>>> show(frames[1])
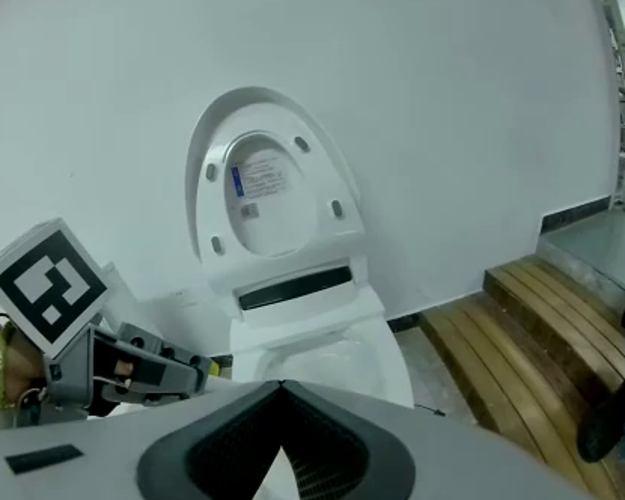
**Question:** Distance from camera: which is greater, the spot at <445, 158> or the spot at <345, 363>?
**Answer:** The spot at <445, 158>

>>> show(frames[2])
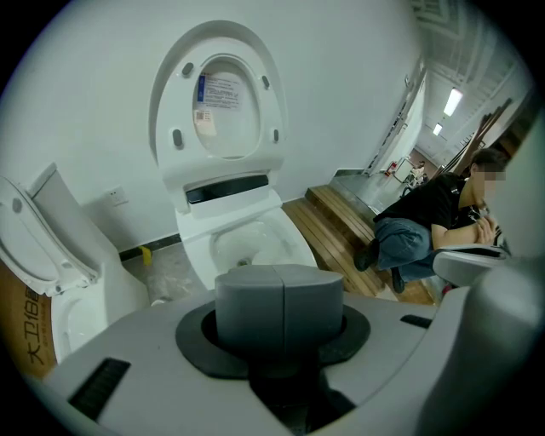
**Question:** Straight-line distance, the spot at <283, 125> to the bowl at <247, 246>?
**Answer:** 52.2 cm

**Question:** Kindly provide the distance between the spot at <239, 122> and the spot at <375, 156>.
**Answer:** 214.5 cm

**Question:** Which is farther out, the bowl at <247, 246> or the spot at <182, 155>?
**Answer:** The bowl at <247, 246>

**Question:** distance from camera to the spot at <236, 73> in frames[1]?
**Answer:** 55.0 cm

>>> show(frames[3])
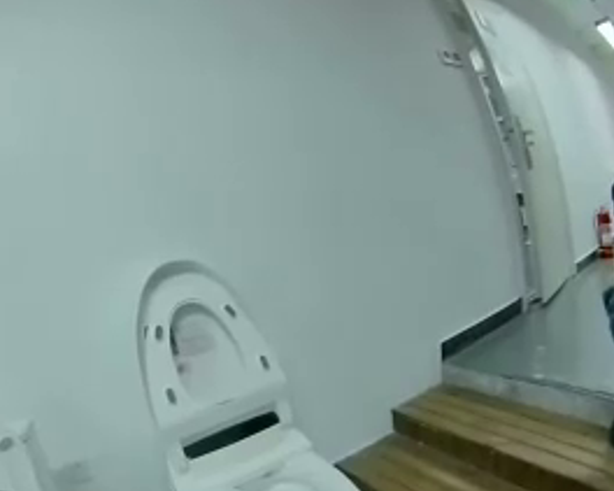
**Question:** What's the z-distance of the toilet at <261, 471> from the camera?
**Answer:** 83.7 cm

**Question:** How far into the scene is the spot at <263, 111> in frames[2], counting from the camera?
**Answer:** 32.9 cm

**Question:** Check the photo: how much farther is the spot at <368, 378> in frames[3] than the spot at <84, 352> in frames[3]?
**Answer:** 62.3 cm

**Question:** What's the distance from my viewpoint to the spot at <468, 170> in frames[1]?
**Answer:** 74.9 cm

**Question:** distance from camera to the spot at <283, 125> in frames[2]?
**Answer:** 39.1 cm

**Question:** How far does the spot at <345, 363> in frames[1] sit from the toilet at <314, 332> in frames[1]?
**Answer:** 15.4 cm

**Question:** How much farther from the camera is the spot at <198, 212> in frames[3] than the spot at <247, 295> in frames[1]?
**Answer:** 58.6 cm

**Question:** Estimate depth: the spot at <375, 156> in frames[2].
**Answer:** 152.7 cm

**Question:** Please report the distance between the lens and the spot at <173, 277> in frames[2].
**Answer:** 59.6 cm

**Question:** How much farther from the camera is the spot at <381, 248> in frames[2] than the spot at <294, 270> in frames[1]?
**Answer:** 9.9 cm

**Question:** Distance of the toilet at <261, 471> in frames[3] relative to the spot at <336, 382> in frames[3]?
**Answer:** 58.7 cm

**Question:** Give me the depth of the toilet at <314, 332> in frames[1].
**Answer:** 54.8 cm

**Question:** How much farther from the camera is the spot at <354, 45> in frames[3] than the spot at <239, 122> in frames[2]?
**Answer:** 138.5 cm

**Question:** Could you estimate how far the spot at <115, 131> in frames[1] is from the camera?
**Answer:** 53.8 cm

